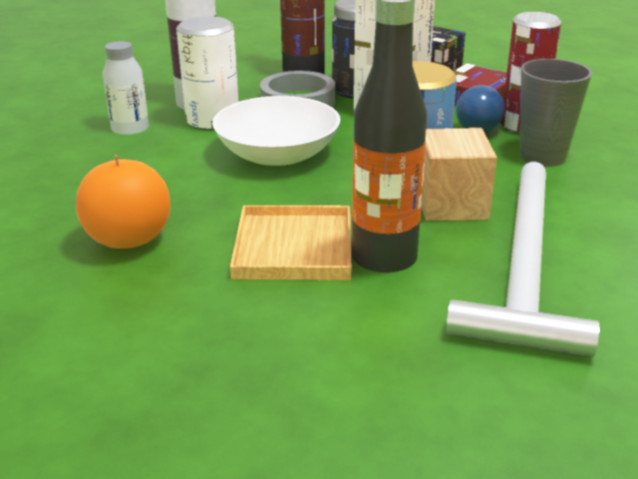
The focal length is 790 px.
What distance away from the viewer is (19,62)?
117.4cm

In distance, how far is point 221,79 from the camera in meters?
0.923

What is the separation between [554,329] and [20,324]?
0.417m

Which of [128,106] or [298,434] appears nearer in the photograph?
[298,434]

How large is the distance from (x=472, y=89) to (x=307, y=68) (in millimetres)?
257

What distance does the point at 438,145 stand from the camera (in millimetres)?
750

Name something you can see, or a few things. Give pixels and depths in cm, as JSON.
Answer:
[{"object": "hammer", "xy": [524, 289], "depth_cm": 62.2}, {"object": "bottle", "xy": [125, 90], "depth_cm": 91.9}, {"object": "block", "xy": [458, 175], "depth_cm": 73.8}, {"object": "cup", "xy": [550, 108], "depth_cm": 82.2}]

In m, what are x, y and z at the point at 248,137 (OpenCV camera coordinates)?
(-0.082, -0.119, 0.917)

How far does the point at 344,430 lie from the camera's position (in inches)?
20.83

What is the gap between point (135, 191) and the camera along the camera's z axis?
0.684m

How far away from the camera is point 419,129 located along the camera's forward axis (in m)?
0.628

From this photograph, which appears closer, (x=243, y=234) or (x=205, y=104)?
(x=243, y=234)

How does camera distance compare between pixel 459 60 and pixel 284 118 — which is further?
pixel 459 60

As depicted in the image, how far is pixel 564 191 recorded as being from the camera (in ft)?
2.676

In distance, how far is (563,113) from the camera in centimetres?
82.4

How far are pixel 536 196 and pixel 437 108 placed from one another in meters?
0.132

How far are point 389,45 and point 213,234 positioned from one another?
0.843 feet

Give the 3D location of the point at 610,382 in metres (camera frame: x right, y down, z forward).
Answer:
(0.210, 0.103, 0.567)
